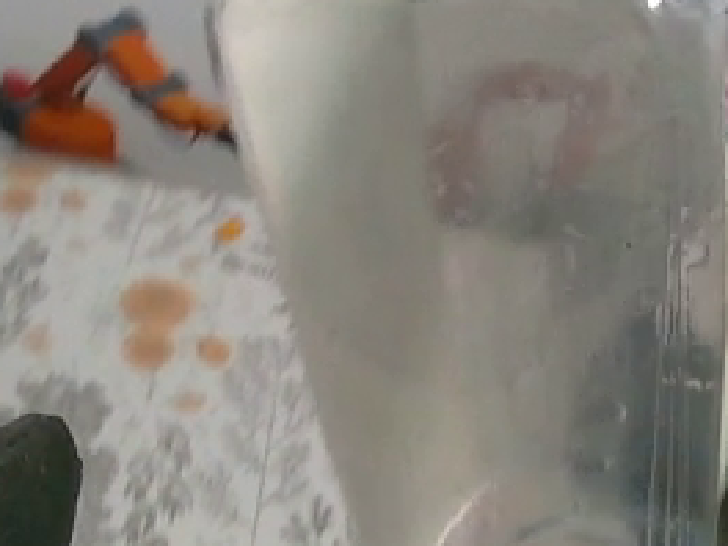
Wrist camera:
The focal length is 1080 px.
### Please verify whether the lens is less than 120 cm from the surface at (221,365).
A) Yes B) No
A)

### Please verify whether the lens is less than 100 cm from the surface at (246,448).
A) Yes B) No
A)

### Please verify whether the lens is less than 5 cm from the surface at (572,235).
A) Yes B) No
B)

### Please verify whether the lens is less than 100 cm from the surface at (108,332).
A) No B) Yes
B)

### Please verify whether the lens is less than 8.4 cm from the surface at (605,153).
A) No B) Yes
A)

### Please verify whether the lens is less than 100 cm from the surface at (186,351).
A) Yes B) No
A)

